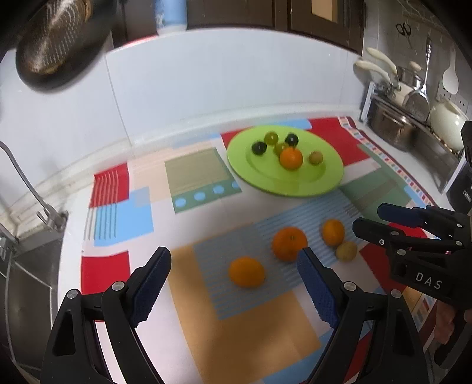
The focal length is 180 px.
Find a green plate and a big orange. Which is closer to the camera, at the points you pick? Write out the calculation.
Green plate: at (262, 172), depth ≈ 29.5 cm
Big orange: at (289, 240), depth ≈ 18.3 cm
Depths: 18.3 < 29.5
Closer: big orange
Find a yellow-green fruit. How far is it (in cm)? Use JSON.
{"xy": [346, 251], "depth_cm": 17.8}
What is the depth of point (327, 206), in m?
0.25
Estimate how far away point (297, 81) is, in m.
0.35
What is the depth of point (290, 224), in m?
0.23
